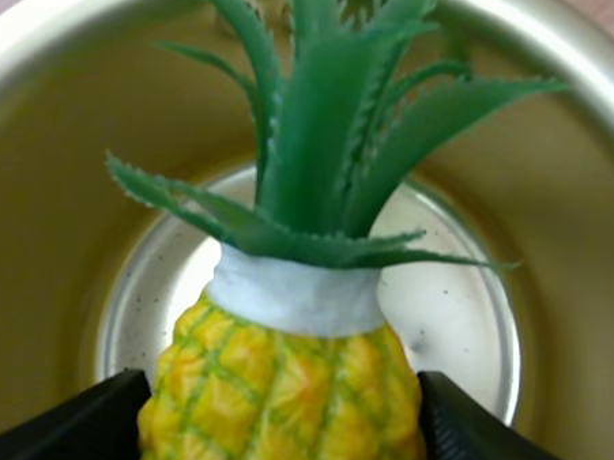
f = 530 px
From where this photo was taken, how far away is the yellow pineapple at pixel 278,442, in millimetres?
I'd say 83 millimetres.
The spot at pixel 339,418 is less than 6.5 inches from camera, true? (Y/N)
Y
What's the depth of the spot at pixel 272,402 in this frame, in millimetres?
The depth is 85 millimetres.
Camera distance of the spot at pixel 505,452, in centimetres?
Close to 8 centimetres.
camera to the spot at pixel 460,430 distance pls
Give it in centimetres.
8 centimetres, roughly.
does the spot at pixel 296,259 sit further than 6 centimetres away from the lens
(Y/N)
Y
